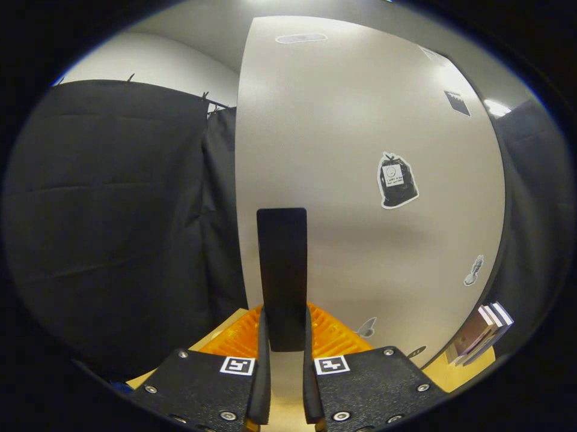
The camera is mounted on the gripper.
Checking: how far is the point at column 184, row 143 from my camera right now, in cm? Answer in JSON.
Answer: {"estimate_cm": 97.4}
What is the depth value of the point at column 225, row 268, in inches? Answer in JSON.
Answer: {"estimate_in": 40.0}
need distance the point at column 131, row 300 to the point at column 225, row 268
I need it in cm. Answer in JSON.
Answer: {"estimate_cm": 57.0}
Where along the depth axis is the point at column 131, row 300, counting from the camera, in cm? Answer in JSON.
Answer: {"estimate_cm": 63.4}
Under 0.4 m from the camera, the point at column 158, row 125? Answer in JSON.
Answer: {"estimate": false}
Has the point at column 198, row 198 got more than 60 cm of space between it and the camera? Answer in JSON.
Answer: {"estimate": true}
